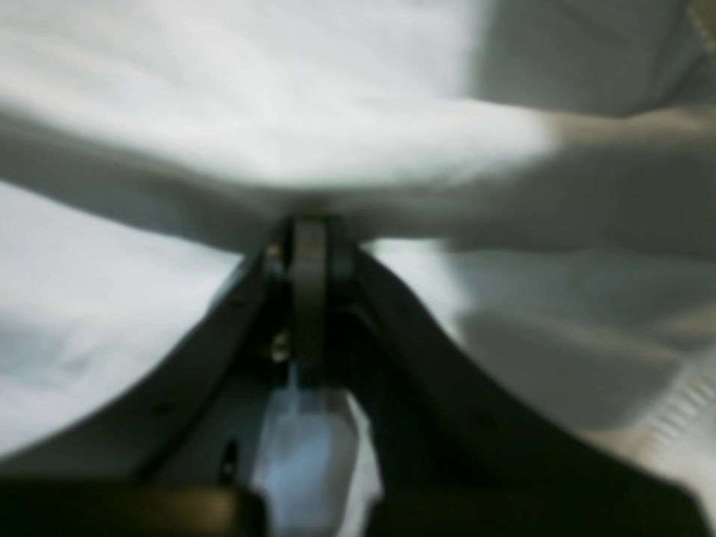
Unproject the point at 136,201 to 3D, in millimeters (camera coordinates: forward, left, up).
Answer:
(111, 63, 19)

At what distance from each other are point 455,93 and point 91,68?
0.11 metres

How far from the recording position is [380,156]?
0.392 ft

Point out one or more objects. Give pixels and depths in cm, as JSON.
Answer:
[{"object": "t-shirt", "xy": [63, 223], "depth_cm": 11.0}]

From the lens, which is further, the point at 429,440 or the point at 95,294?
the point at 95,294

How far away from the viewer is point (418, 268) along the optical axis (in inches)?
5.34

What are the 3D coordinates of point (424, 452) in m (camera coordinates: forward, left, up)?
(0.065, -0.010, -0.029)

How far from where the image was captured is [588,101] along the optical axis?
15.1 cm

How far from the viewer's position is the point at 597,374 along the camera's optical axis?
0.14 meters

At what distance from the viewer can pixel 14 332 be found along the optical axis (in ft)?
0.34

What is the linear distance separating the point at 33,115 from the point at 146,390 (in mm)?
88

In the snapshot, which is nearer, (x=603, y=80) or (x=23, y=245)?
(x=23, y=245)

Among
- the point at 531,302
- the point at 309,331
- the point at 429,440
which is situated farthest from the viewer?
the point at 531,302

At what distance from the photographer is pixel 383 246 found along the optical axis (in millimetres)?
131

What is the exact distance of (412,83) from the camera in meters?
0.13

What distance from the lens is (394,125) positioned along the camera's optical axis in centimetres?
12.2

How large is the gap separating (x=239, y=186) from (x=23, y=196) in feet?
0.20
